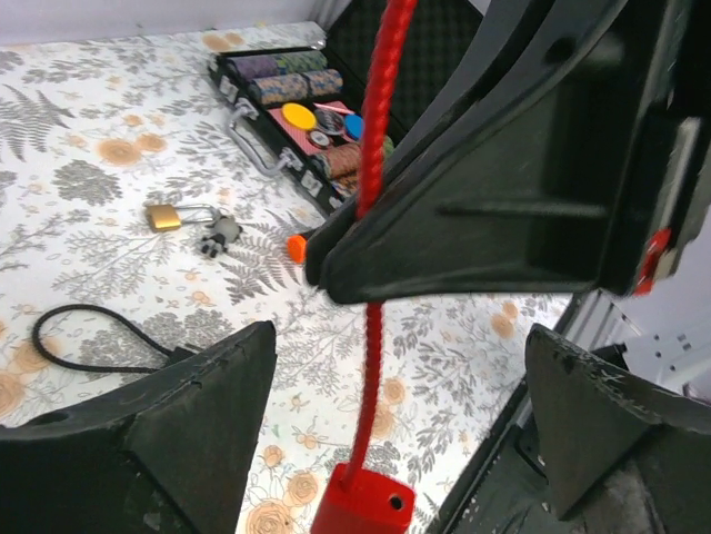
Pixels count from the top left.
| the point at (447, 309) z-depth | 64.1 centimeters. |
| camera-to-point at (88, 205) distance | 51.2 centimeters. |
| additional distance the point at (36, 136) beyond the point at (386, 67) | 43.1 centimeters. |
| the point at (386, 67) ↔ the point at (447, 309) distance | 56.0 centimeters. |
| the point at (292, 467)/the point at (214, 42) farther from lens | The point at (214, 42). |
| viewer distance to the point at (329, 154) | 64.8 centimeters. |
